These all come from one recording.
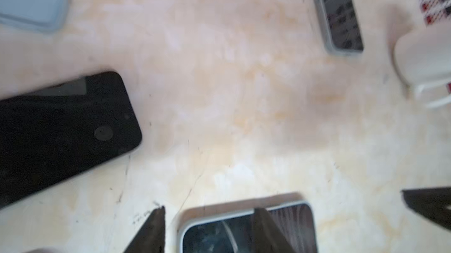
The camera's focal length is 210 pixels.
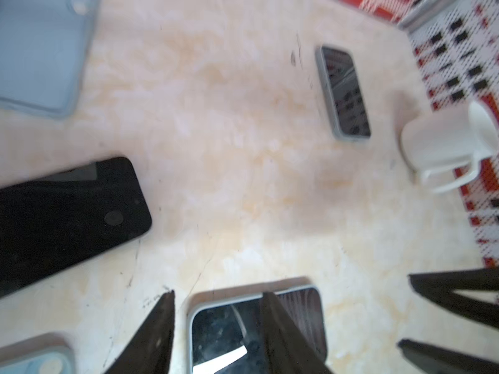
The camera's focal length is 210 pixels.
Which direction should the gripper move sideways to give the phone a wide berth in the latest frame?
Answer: Left.
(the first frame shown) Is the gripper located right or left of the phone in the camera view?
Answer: Left.
